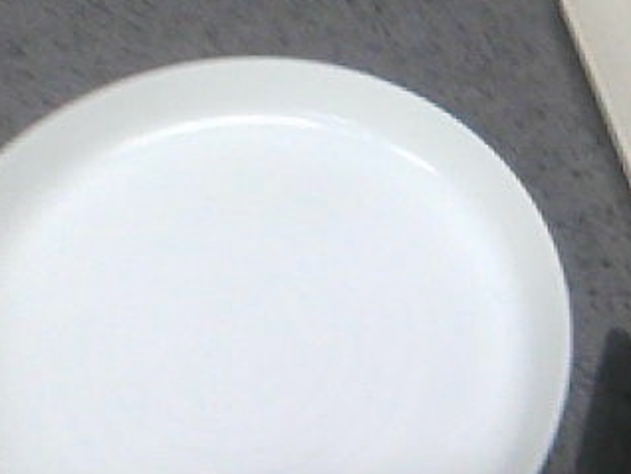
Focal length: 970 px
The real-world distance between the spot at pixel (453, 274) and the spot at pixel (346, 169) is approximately 0.05 m.
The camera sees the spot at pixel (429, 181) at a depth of 0.31 m.
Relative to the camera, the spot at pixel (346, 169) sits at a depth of 0.32 m.
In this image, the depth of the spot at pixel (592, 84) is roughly 0.32 m.
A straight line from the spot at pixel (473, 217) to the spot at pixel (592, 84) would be 0.07 m long.
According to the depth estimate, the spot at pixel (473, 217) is 0.30 m from the camera.
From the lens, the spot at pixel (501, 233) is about 0.29 m away.
